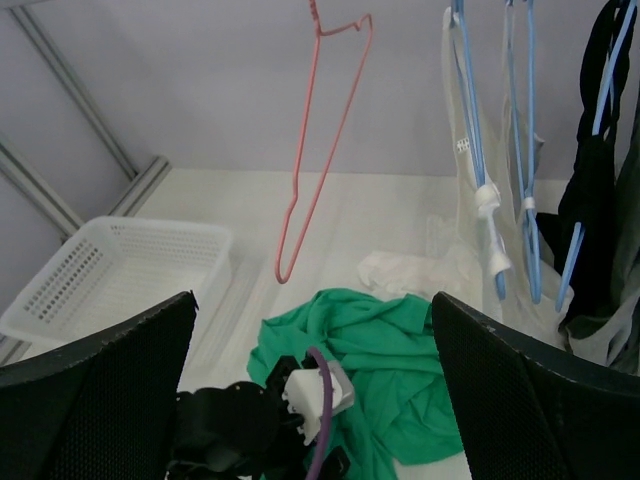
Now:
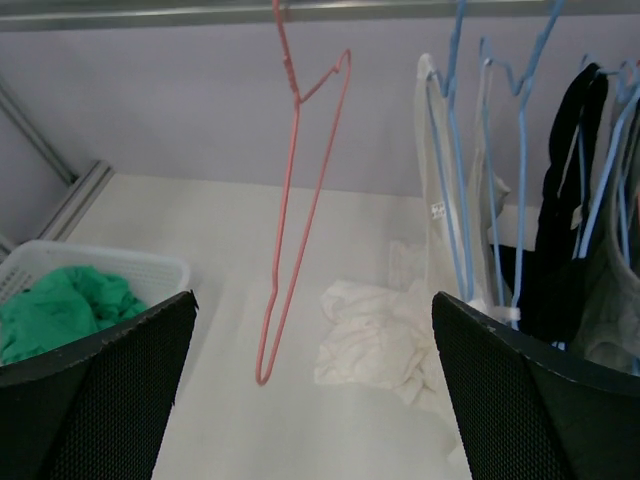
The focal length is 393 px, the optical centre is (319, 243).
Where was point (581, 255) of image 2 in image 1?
[594, 135]
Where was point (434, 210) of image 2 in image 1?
[459, 145]
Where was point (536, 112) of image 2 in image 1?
[572, 75]
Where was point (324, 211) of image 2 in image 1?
[363, 192]
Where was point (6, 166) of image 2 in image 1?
[81, 160]
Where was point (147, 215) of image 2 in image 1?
[198, 201]
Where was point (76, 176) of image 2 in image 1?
[137, 172]
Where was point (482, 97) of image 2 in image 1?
[506, 42]
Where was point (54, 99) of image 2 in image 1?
[122, 99]
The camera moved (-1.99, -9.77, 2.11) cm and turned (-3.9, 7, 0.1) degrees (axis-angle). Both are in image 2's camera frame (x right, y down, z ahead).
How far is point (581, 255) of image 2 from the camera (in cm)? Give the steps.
Same point in image 1: (594, 135)
Lens distortion: small
With the camera's turn undone = (594, 135) rotated by (3.9, -7, -0.1) degrees = (532, 114)
Parallax in y = 114 − 255 = -141 px
Pixels from centre = 114 − 243 = -129 px
Depth = (focal length × move down − pixels from centre × move ahead) / parallax = (393 × (-9.77) − (-129) × 2.11) / (-141) = (-3839.61 − (-272.19)) / (-141) = -3567.42 / (-141) = 25.3 cm
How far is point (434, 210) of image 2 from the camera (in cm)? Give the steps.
Same point in image 1: (459, 145)
Lens distortion: small
With the camera's turn undone = (459, 145) rotated by (3.9, -7, -0.1) degrees = (409, 120)
Parallax in y = 120 − 210 = -90 px
Pixels from centre = 120 − 243 = -123 px
Depth = (focal length × move down − pixels from centre × move ahead) / parallax = (393 × (-9.77) − (-123) × 2.11) / (-90) = (-3839.61 − (-259.53)) / (-90) = -3580.08 / (-90) = 39.8 cm
